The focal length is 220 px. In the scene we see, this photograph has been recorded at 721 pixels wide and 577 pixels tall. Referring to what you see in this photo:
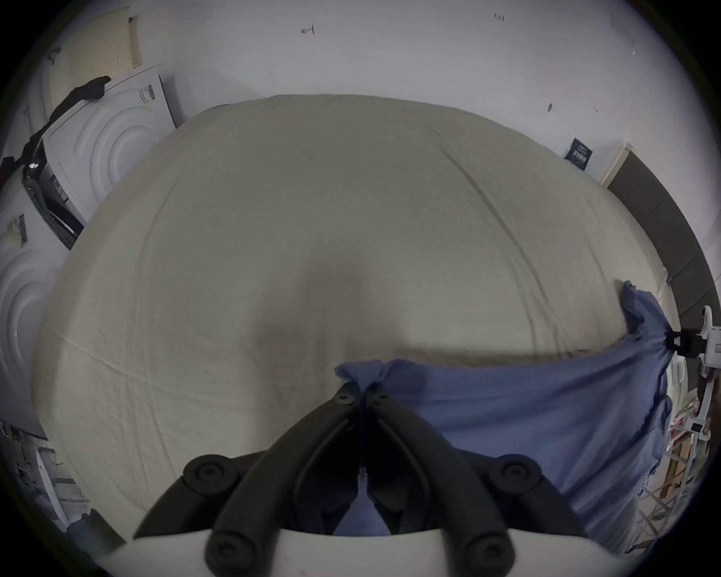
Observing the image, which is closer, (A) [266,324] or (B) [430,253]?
(A) [266,324]

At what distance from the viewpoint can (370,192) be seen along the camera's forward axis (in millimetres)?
227

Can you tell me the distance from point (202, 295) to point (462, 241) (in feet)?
0.821

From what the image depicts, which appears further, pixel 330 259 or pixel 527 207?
pixel 527 207

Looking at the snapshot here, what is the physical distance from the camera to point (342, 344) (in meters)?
0.149

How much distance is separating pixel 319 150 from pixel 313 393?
30.8cm

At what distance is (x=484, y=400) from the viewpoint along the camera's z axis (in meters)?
0.131

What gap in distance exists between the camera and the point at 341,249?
0.613ft

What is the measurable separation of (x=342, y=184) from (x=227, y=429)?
10.19 inches

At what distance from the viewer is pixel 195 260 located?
176 millimetres

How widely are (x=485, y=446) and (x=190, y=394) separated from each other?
226mm

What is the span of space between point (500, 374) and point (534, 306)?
8.8cm

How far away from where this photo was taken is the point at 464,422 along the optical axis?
124 mm

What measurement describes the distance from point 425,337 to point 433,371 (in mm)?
27

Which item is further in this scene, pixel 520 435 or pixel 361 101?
pixel 361 101

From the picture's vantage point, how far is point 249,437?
0.371ft

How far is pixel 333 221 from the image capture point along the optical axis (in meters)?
0.202

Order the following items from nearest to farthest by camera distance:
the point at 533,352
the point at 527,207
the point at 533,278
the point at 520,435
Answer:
the point at 520,435, the point at 533,352, the point at 533,278, the point at 527,207

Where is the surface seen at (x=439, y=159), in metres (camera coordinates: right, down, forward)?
(0.123, -0.200, 0.284)

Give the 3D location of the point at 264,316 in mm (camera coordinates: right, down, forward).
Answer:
(-73, 21, 155)

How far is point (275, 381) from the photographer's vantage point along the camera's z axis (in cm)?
13.4

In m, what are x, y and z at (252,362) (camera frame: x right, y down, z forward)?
(-0.078, 0.053, 0.138)

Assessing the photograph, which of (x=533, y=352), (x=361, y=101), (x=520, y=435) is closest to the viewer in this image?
(x=520, y=435)
